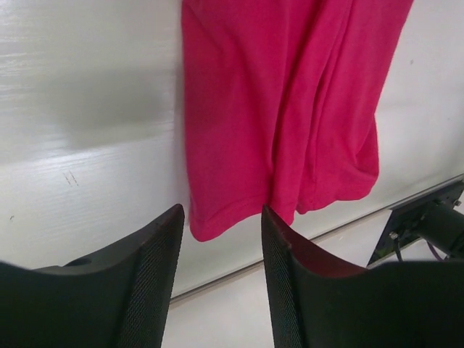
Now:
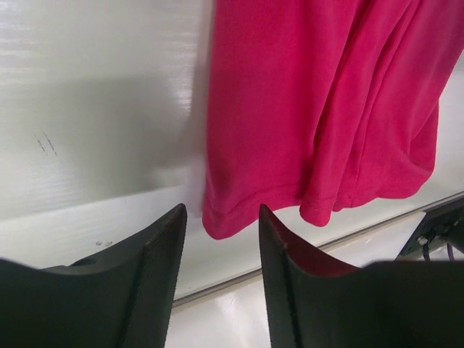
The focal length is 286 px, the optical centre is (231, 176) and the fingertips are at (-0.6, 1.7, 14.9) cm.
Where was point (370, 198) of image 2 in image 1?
[330, 201]
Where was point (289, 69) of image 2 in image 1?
[243, 109]
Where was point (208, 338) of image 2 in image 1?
[204, 332]
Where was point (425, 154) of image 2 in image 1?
[370, 162]
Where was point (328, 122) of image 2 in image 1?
[280, 145]
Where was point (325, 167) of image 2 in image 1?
[283, 179]
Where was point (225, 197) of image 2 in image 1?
[205, 208]
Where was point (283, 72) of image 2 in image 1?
[238, 113]
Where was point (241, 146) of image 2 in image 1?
[213, 168]
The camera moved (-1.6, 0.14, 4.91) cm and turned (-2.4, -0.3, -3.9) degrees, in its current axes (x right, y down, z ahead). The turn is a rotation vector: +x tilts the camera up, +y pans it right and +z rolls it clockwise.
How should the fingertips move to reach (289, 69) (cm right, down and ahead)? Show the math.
Match in image 1: (243, 109)
Lens distortion: small
Corrected for the turn = (243, 109) rotated by (2.4, 0.3, 3.9) degrees = (250, 97)
Shift in x = 250 − 289 = -39 px
Pixels from centre = 250 − 231 = 19 px
Depth = (focal length × move right − pixels from centre × move ahead) / shift = (286 × (-1.6) − 19 × 4.91) / (-39) = (-457.6 − 93.29) / (-39) = -550.89 / (-39) = 14.1 cm
Right of the camera = (x − centre x) × depth / focal length = (289 − 231) × 14.1 / 286 = 2.9 cm
Down from the camera = (y − centre y) × depth / focal length = (69 − 176) × 14.1 / 286 = -5.3 cm
From the fingertips = (right, down, depth) − fingertips = (2.9, -5.3, 14.1) − (-0.6, 1.7, 14.9) = (3.5, -7.0, -0.8) cm
Would closing now pinch that exact spot? no
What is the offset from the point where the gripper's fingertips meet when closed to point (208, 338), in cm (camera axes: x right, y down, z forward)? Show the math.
Match in image 1: (204, 332)
Lens distortion: small
Corrected for the turn = (204, 332) rotated by (2.4, 0.3, 3.9) degrees = (196, 315)
Shift in y = 315 − 338 = -23 px
Pixels from centre = 315 − 176 = 139 px
Depth = (focal length × move down − pixels from centre × move ahead) / shift = (286 × 0.14 − 139 × 4.91) / (-23) = (40.04 − 682.49) / (-23) = -642.45 / (-23) = 27.9 cm
Right of the camera = (x − centre x) × depth / focal length = (208 − 231) × 27.9 / 286 = -2.2 cm
Down from the camera = (y − centre y) × depth / focal length = (338 − 176) × 27.9 / 286 = 15.8 cm
From the fingertips = (right, down, depth) − fingertips = (-2.2, 15.8, 27.9) − (-0.6, 1.7, 14.9) = (-1.6, 14.1, 13.0) cm
Would closing now pinch that exact spot? no
